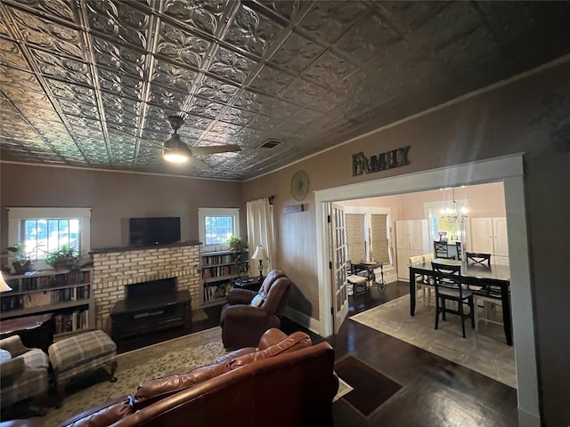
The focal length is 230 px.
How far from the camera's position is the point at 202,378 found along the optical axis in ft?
4.54

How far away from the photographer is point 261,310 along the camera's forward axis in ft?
10.1

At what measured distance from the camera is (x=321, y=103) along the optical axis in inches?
83.7

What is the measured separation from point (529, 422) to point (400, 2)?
305cm

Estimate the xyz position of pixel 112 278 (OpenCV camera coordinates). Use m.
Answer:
(-2.97, 1.13, 3.97)

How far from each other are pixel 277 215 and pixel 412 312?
3.02 metres

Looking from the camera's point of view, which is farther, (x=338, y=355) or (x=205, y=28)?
(x=338, y=355)

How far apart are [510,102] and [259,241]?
4.22m

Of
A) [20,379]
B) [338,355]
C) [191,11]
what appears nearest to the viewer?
[191,11]

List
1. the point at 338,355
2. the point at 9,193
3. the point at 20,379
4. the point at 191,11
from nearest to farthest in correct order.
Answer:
the point at 191,11
the point at 20,379
the point at 338,355
the point at 9,193

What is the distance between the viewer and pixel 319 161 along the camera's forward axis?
3555mm

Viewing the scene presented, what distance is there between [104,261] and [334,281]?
387 centimetres

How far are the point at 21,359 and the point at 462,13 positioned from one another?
4003mm

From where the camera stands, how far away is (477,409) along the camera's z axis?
207 cm

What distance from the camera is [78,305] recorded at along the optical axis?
12.2 ft

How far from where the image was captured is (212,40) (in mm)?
1325

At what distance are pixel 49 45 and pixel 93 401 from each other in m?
3.07

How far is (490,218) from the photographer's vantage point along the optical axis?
17.7 feet

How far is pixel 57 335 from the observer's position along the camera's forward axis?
3.53 m

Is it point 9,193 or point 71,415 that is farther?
point 9,193

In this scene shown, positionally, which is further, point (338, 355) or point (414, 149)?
point (338, 355)

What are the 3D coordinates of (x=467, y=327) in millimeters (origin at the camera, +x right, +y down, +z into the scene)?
(2868, 1802, 3621)

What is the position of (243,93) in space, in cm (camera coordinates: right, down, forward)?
(-35, -100, 192)
